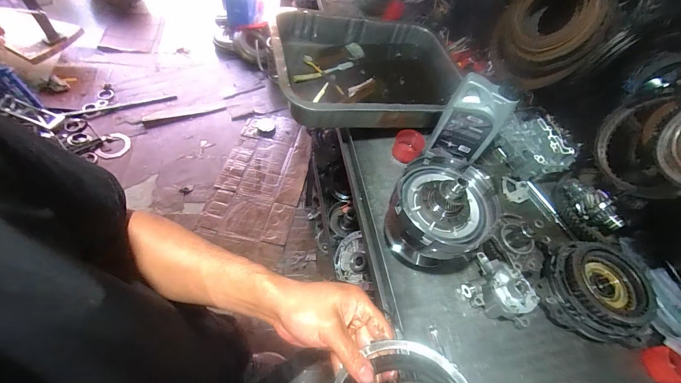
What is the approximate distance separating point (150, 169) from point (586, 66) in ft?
6.60

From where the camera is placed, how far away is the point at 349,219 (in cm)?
109.3

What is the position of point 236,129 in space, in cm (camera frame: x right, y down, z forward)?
(-68.7, -40.8, 205.5)

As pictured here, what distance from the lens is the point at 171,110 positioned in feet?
7.23

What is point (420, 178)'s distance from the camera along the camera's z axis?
0.57m

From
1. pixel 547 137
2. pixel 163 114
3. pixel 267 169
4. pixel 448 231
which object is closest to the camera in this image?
pixel 448 231

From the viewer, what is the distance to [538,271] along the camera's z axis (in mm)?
598

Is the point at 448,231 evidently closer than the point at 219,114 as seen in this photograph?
Yes

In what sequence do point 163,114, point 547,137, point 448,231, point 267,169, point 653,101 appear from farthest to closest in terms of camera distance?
point 163,114, point 267,169, point 547,137, point 653,101, point 448,231

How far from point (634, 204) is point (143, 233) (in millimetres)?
890

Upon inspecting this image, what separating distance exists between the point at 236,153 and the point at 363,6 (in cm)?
108.8

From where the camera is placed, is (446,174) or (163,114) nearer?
(446,174)

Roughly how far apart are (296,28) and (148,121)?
160.4 cm

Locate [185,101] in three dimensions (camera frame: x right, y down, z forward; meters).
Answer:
(-1.144, -0.663, 2.311)

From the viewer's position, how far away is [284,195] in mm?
1749

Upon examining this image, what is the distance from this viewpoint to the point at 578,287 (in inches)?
22.67

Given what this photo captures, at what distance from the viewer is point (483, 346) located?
1.846ft

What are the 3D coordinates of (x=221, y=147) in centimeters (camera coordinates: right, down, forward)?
(-74.5, -27.4, 196.0)

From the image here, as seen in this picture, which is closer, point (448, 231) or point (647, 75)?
point (448, 231)

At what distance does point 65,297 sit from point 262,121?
2037mm

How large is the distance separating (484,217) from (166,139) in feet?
6.57

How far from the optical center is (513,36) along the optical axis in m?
0.79

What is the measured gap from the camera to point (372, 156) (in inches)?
30.52
